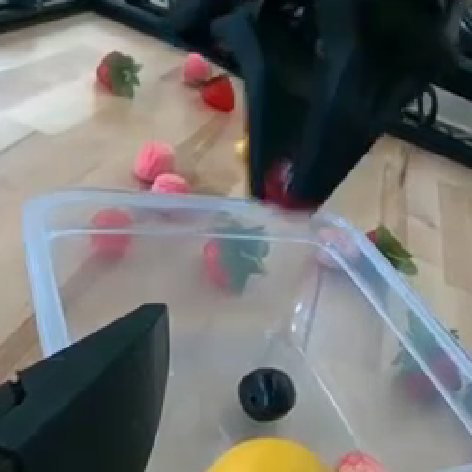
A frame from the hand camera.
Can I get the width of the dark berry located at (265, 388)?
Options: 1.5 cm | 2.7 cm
2.7 cm
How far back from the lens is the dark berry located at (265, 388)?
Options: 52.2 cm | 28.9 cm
28.9 cm
